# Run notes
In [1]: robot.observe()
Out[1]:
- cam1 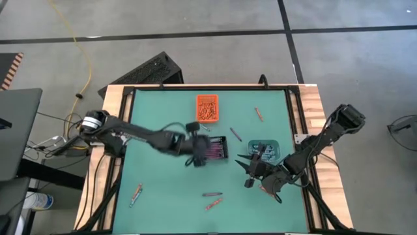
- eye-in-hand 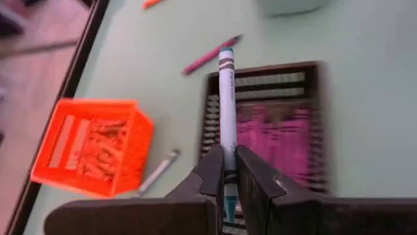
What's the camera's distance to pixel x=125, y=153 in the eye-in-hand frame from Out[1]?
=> 25.7cm
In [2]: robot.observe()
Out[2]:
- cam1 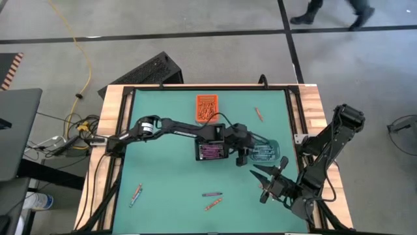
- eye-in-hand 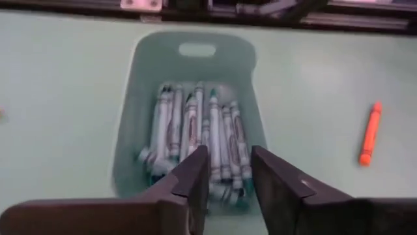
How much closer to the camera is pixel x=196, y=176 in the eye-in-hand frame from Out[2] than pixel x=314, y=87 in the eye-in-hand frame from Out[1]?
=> 13.1cm
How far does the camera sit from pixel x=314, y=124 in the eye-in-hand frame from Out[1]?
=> 21.3cm
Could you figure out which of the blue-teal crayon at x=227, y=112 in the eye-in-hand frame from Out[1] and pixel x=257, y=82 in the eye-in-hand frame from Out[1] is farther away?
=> pixel x=257, y=82 in the eye-in-hand frame from Out[1]
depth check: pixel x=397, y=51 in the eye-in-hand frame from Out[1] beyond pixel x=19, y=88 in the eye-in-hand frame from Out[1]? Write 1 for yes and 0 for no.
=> 0
